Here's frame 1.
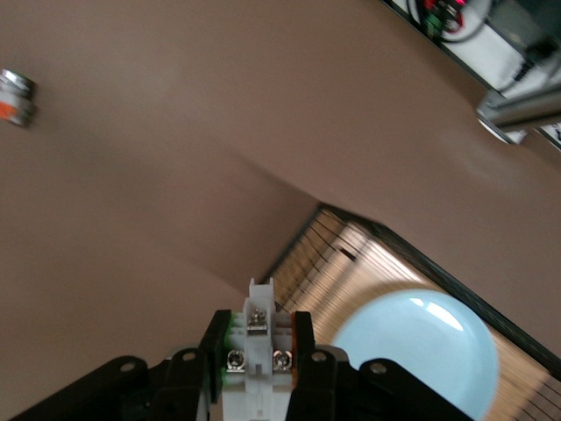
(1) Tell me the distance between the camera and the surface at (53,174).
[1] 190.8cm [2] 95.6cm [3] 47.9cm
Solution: 3
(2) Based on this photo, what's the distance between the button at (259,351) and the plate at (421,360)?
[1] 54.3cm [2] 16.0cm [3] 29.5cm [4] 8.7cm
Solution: 3
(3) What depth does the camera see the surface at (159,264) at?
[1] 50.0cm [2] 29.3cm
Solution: 1
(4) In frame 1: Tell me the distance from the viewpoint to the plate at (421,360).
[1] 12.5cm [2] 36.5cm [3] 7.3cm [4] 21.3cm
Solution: 2
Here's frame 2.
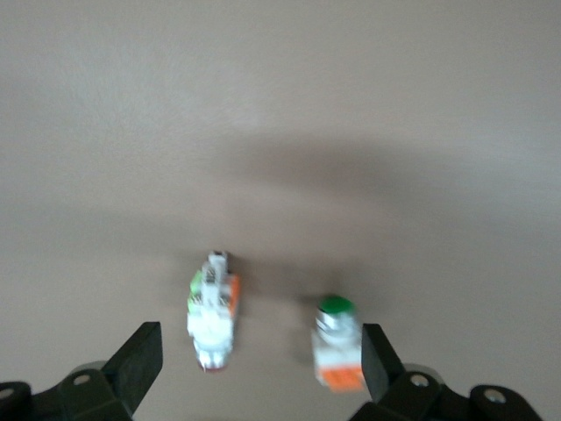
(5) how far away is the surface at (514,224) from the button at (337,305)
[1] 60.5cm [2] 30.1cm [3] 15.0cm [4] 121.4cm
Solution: 3
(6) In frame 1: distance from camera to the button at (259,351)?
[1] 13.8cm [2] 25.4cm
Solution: 1
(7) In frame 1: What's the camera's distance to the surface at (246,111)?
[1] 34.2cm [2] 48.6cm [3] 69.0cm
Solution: 2
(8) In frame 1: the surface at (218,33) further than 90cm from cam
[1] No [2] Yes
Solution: 1
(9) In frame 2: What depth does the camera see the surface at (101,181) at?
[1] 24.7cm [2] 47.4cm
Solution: 1
